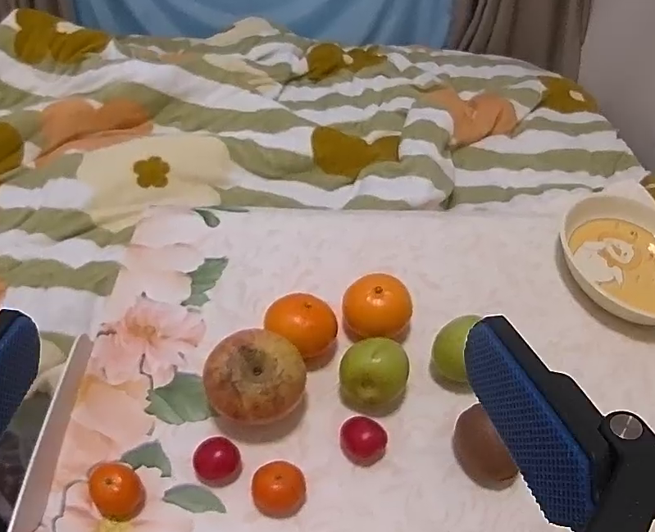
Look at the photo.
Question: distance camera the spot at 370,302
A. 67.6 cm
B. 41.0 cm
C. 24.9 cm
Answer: B

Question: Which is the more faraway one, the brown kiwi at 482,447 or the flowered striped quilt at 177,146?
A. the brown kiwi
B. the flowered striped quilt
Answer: B

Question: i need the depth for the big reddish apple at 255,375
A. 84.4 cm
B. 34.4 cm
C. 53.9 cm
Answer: B

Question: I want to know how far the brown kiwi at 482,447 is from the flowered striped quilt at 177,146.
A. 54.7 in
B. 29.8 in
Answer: B

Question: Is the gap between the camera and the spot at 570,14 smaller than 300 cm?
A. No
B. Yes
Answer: B

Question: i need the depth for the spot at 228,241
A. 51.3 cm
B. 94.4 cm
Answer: A

